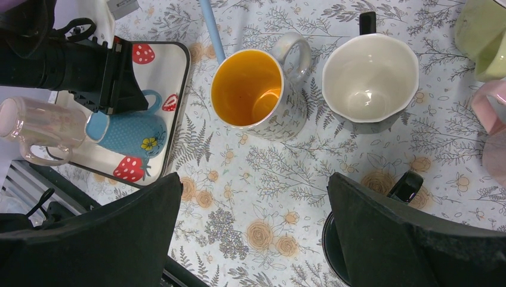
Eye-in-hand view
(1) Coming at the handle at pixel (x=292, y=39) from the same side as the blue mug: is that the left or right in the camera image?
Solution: left
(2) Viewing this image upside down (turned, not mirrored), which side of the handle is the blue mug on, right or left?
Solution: right
